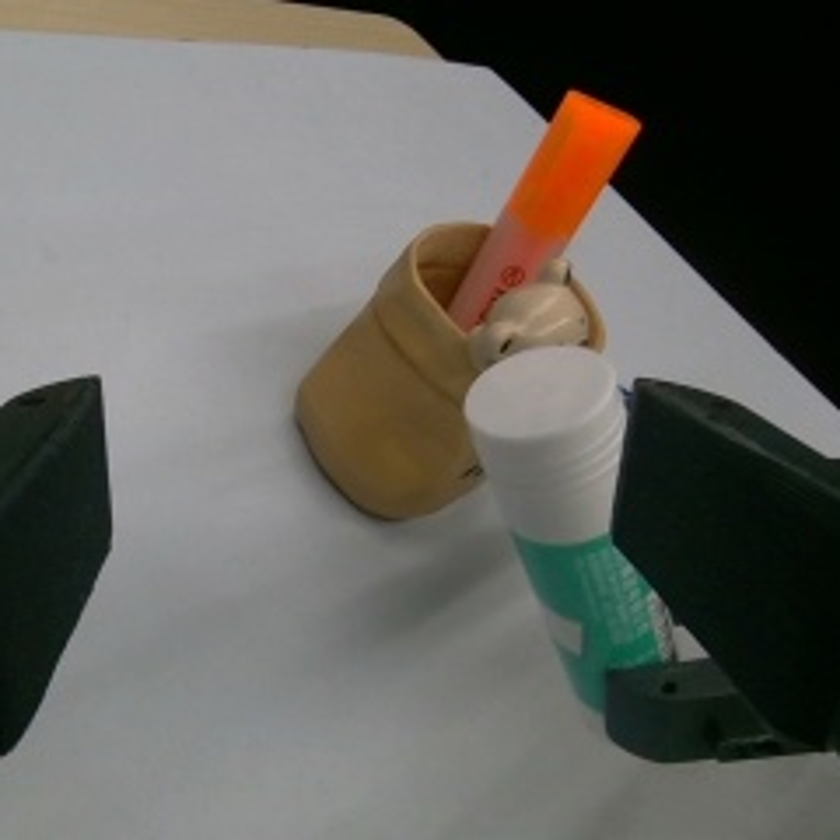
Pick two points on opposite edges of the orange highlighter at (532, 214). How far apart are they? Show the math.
True size ~ 2.2 cm
Edge pixels: (510, 202), (571, 236)
Size in the image = sqrt((571 - 510)**2 + (236 - 202)**2) = 70 px
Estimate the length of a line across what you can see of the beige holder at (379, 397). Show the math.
True size ~ 8.2 cm
Edge pixels: (386, 516), (393, 264)
Size in the image = sqrt((393 - 386)**2 + (516 - 264)**2) = 252 px
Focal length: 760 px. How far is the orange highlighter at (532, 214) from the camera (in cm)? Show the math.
Depth = focal length * true size / size in the image = 760 * 2.2 / 70 = 23.9 cm
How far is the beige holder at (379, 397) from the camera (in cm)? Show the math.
Depth = focal length * true size / size in the image = 760 * 8.2 / 252 = 24.7 cm
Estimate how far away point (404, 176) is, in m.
0.420
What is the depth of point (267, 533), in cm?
24.1
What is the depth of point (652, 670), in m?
0.150
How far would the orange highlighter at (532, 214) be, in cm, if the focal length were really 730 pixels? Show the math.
Depth = focal length * true size / size in the image = 730 * 2.2 / 70 = 22.9 cm
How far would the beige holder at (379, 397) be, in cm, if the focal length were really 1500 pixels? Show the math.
Depth = focal length * true size / size in the image = 1500 * 8.2 / 252 = 48.8 cm
